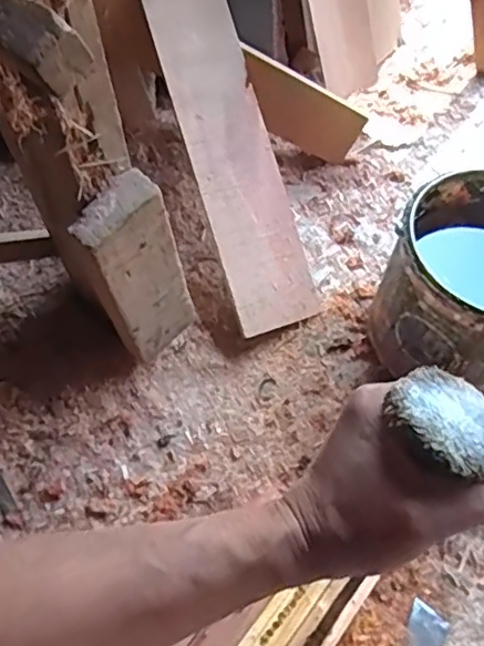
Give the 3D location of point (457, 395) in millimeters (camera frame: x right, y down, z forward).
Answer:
(104, 34, 320)

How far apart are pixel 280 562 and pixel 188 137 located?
516 millimetres

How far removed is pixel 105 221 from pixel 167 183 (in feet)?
1.125

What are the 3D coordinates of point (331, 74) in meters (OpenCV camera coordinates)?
(0.131, -0.361, 0.935)

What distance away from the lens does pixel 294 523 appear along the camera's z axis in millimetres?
336

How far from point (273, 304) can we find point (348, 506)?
0.446m

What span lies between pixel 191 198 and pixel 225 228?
113mm

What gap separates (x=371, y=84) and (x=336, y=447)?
0.785 metres

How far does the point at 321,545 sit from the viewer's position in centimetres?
32.9

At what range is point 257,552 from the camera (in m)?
0.326

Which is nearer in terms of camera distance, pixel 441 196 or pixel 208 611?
pixel 208 611

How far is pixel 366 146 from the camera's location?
913 mm

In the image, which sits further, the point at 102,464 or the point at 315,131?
the point at 315,131

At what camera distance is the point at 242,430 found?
0.716 m

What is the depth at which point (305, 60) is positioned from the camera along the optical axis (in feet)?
3.154

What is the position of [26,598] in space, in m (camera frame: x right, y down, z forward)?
(-0.095, 0.120, 0.295)

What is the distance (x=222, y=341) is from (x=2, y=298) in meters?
0.253

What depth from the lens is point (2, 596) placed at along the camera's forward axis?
0.962ft

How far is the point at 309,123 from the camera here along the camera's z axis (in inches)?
34.17

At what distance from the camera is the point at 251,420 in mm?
722

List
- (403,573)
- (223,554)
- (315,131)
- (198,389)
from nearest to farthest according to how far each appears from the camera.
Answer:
(223,554)
(403,573)
(198,389)
(315,131)

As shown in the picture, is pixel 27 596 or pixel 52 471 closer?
pixel 27 596

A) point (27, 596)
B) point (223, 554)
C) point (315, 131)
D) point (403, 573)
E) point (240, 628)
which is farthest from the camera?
point (315, 131)
